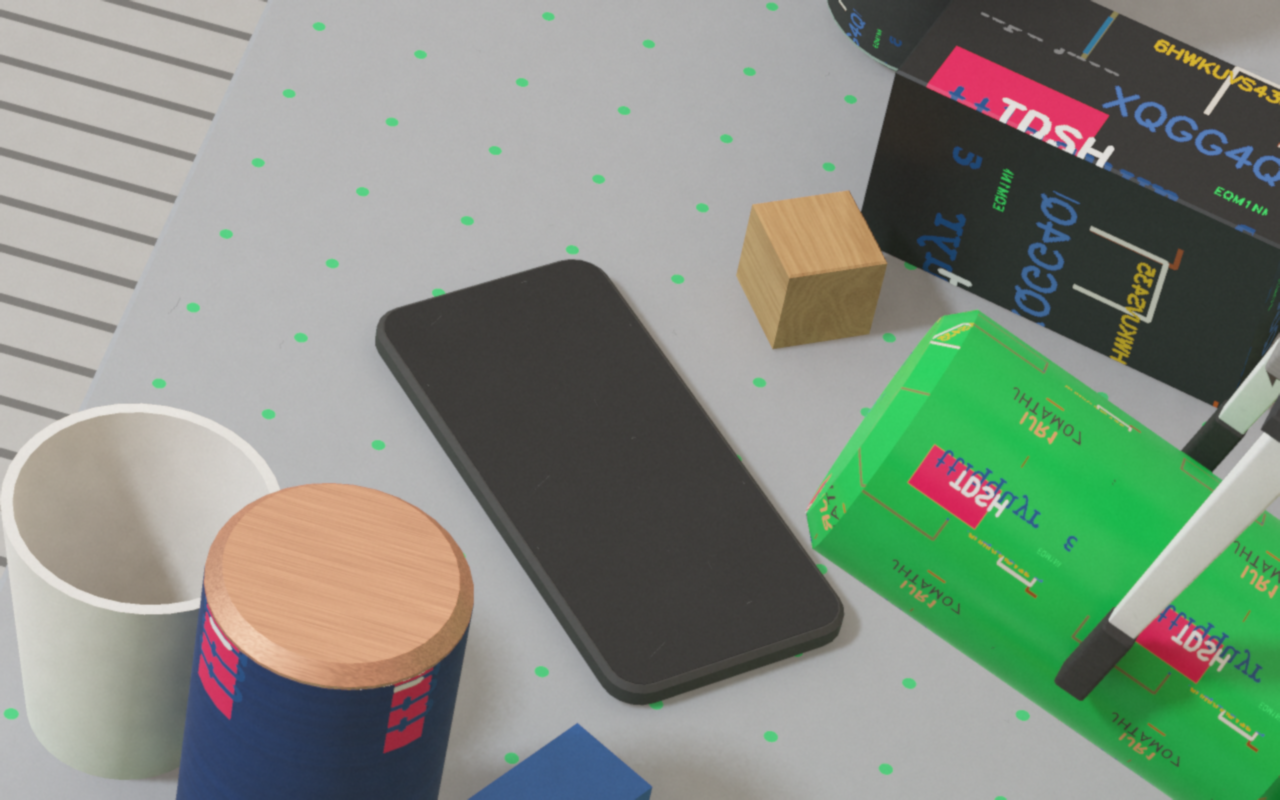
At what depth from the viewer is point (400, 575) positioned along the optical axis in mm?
1193

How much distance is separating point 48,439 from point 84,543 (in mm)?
43

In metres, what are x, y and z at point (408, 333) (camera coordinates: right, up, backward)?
(-0.067, 0.019, -1.410)

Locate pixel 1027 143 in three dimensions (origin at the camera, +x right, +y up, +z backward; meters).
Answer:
(0.112, 0.074, -1.419)

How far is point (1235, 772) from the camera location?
114.9 cm

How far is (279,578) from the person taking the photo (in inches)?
46.71

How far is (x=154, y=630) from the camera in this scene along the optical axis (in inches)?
48.64

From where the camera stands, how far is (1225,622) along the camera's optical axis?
1142 millimetres

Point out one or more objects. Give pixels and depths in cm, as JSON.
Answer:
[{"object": "phone", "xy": [608, 481], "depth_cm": 138.1}]

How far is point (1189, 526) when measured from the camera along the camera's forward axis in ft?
3.589

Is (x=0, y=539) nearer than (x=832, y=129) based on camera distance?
No

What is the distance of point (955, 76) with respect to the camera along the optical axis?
1.428 meters

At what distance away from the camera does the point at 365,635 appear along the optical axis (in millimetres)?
1178

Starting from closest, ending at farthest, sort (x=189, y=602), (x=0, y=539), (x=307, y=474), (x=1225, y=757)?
(x=1225, y=757) < (x=189, y=602) < (x=307, y=474) < (x=0, y=539)

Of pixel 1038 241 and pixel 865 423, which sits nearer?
pixel 865 423

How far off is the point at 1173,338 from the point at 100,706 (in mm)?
357

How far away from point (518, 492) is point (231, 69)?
1484 mm

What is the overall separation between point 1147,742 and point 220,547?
22.9 cm
